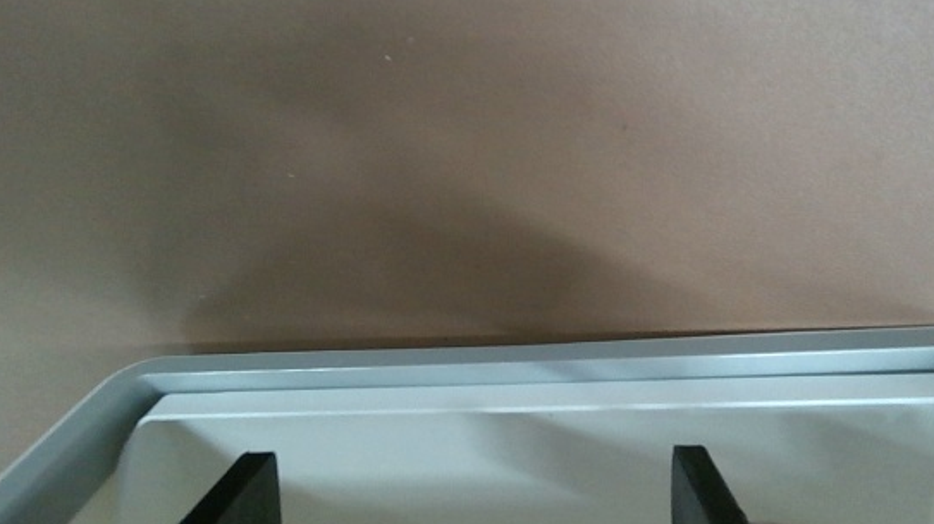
- Gripper needs to face the tray-like drawer at (549, 358). What's the shift across and up/down (cm)? No need to be exact.
- Lining the jaws up with the tray-like drawer at (549, 358) requires a translation of 2 cm right and 1 cm up.
- For this image, determine the depth of the tray-like drawer at (549, 358). Use cm. No need to be exact.
- The distance between the lens and the tray-like drawer at (549, 358) is 21 cm.
